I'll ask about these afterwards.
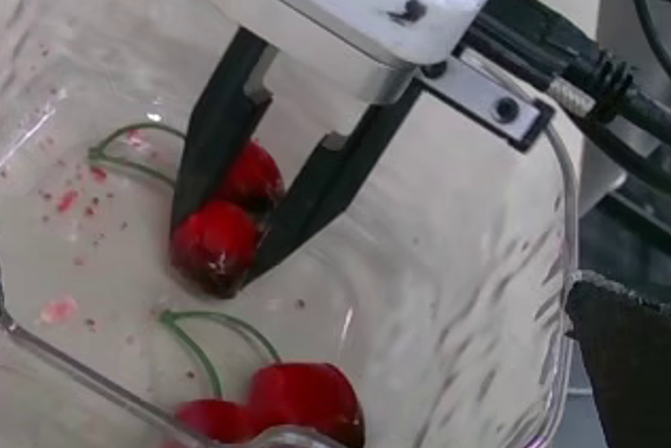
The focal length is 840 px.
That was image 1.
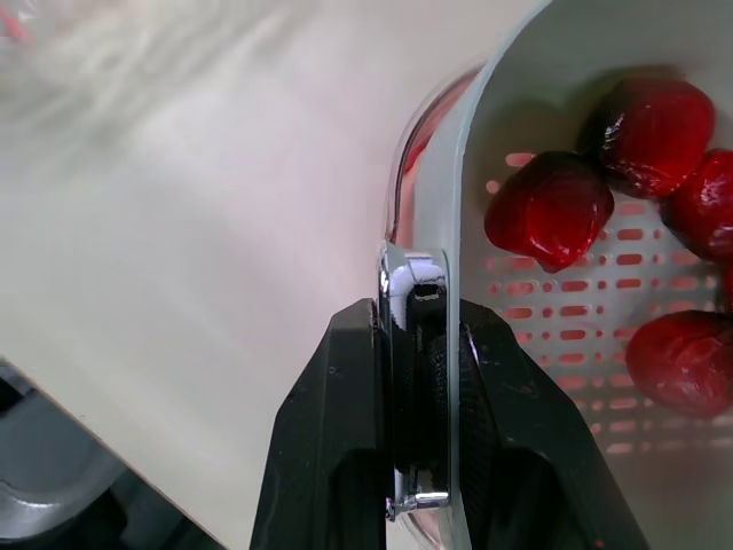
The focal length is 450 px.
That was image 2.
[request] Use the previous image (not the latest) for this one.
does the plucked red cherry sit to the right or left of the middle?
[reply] left
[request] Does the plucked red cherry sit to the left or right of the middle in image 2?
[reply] right
